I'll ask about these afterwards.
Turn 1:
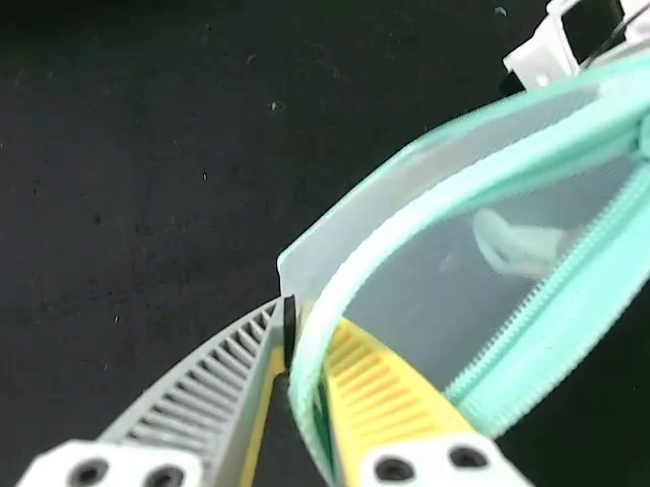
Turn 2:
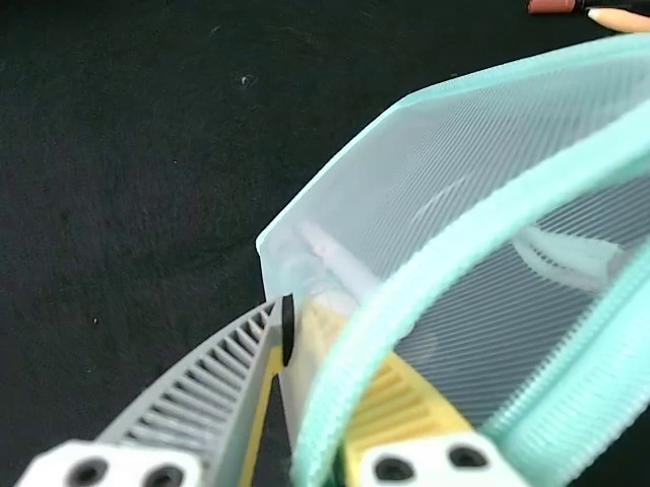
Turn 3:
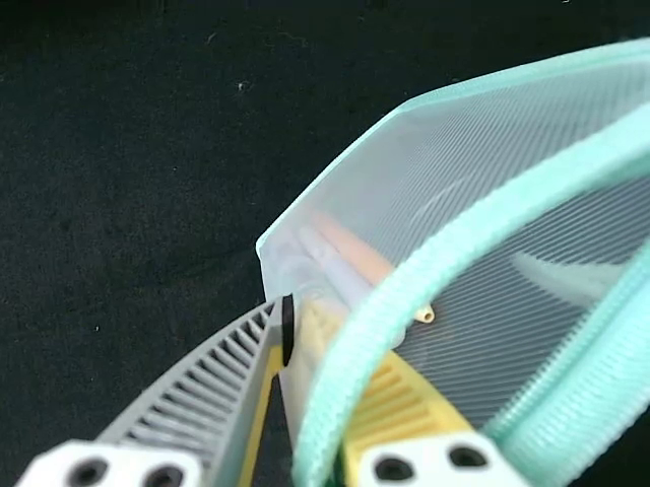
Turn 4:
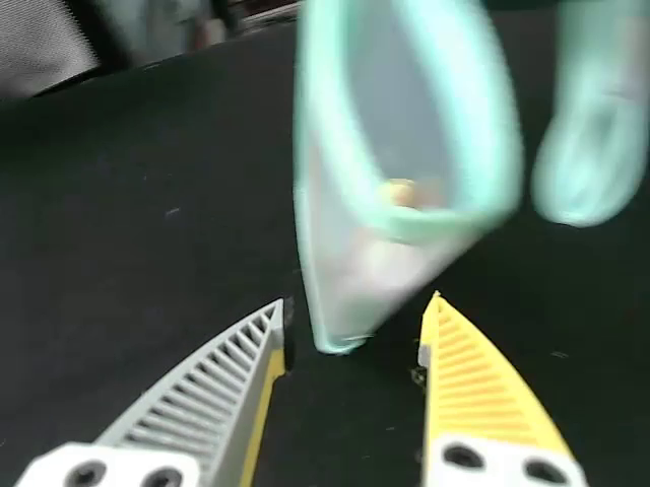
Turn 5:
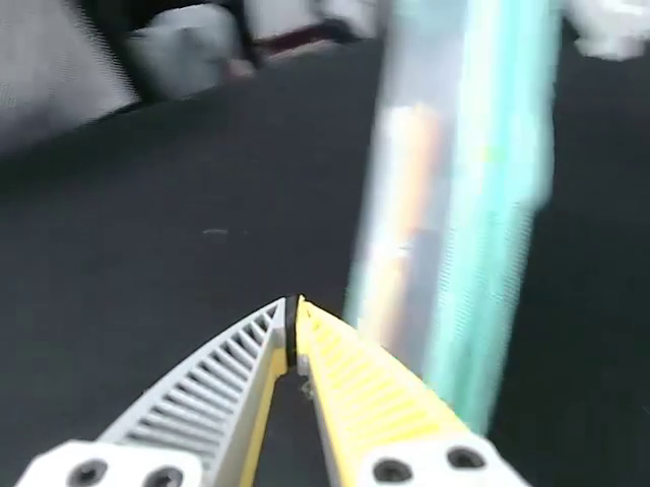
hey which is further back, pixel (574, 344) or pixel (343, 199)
Pixel (343, 199).
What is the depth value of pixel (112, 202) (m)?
0.385 m.
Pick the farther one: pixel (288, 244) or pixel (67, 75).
Pixel (67, 75).
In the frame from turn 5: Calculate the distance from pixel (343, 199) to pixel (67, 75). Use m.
0.378 m.
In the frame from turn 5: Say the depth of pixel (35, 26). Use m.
0.464 m.
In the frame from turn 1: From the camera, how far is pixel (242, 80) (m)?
0.291 m.
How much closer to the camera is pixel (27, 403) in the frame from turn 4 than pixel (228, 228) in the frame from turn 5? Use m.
0.073 m.
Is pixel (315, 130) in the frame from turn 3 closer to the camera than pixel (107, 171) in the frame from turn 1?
Yes.
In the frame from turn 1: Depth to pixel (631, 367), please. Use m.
0.252 m.
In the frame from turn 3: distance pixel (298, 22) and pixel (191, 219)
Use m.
0.123 m.
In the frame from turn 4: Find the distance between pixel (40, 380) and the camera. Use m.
0.292 m.
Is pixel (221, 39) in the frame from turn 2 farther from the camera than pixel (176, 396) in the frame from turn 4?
Yes.
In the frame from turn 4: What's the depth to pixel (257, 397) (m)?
0.099 m.
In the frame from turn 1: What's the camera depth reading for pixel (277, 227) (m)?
0.275 m.
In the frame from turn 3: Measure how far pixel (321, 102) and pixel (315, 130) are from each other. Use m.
0.015 m.
